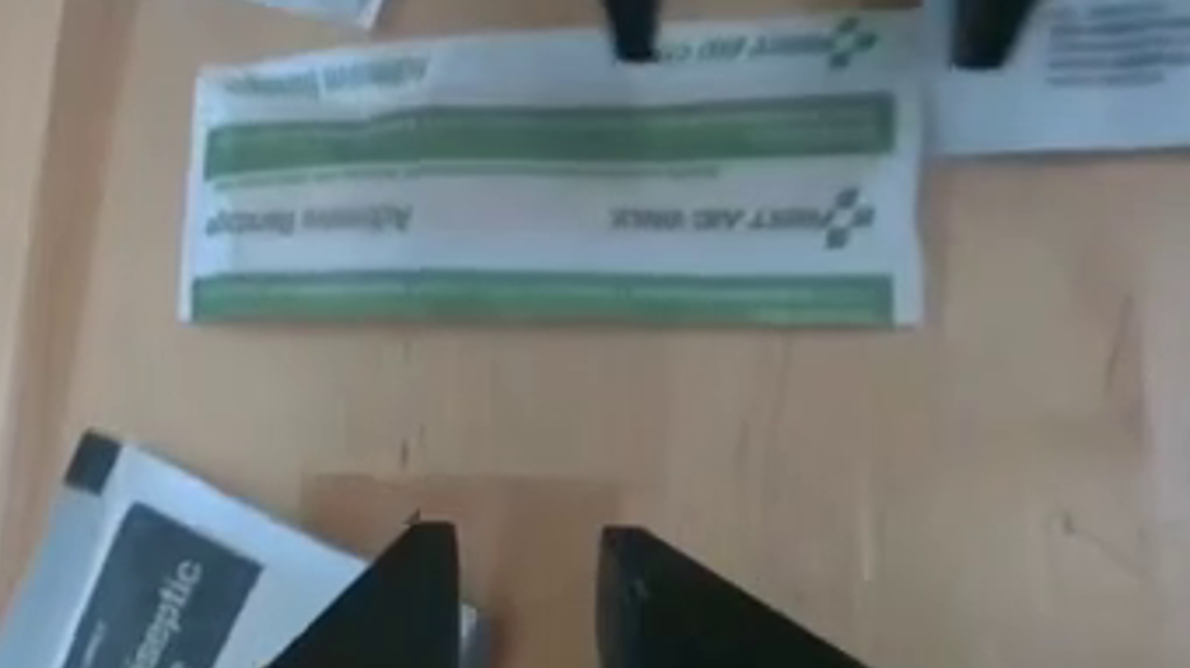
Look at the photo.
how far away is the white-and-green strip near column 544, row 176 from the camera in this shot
Approximately 136 mm.
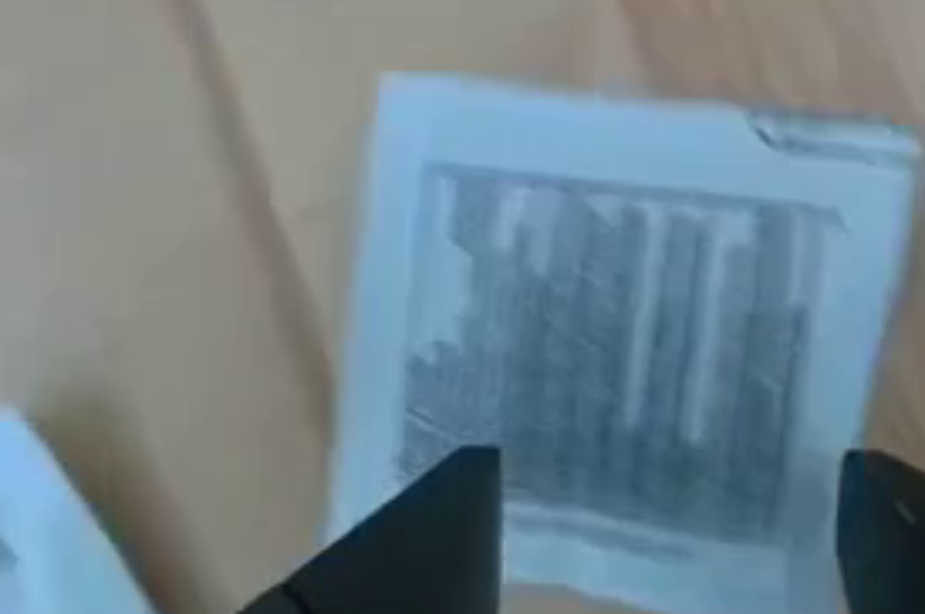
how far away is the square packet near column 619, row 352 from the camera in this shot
Approximately 118 mm.
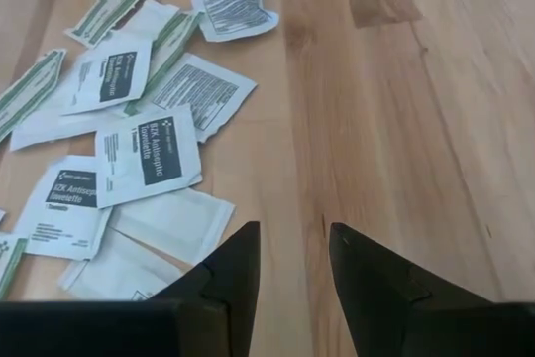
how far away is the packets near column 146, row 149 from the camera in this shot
Approximately 175 mm.
